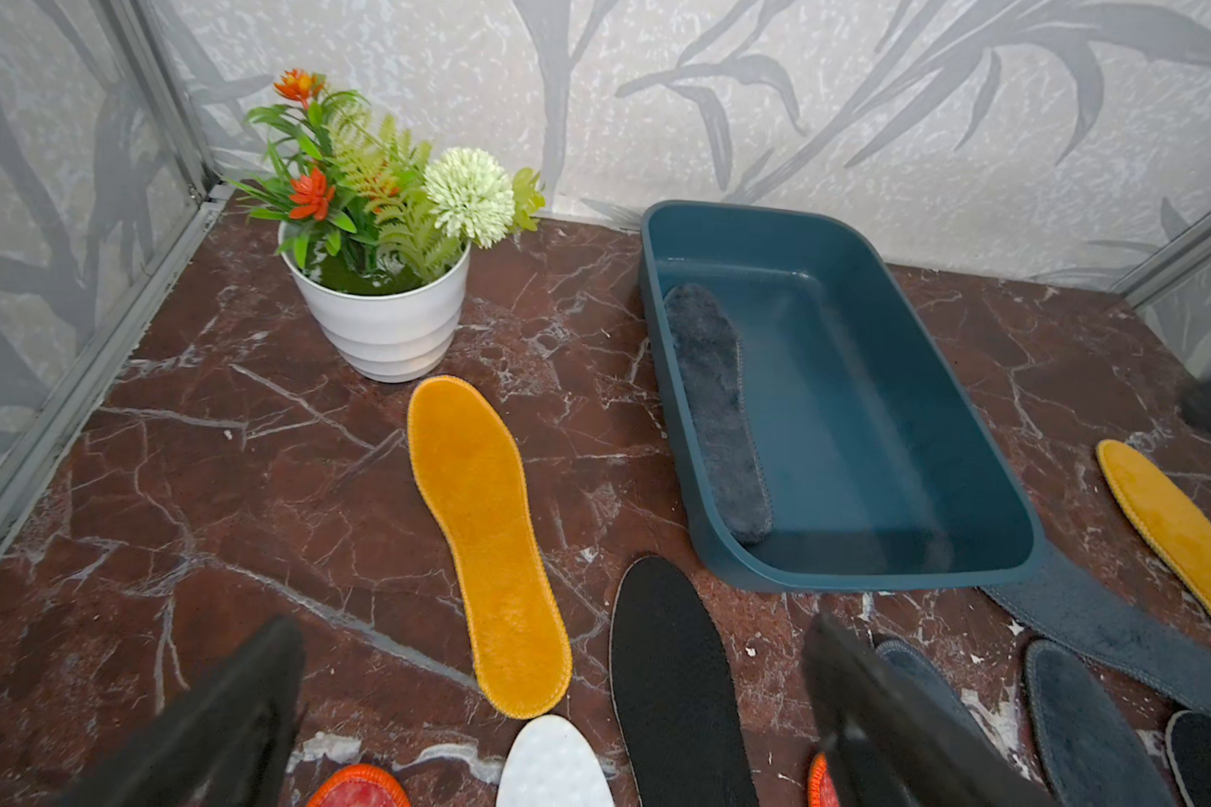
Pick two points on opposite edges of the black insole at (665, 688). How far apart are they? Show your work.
Actual span ≈ 7.7 cm
Edges: (614, 700), (730, 675)
Span in the image = √((730 − 614)² + (700 − 675)²) = 119 px
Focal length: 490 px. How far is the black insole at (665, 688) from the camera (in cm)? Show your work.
Distance from the camera = focal length × actual span ÷ span in the image = 490 × 7.7 ÷ 119 = 31.7 cm
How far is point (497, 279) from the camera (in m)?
0.500
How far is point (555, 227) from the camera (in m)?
0.560
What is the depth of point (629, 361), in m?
0.464
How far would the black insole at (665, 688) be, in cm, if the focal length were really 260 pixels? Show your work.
Distance from the camera = focal length × actual span ÷ span in the image = 260 × 7.7 ÷ 119 = 16.8 cm
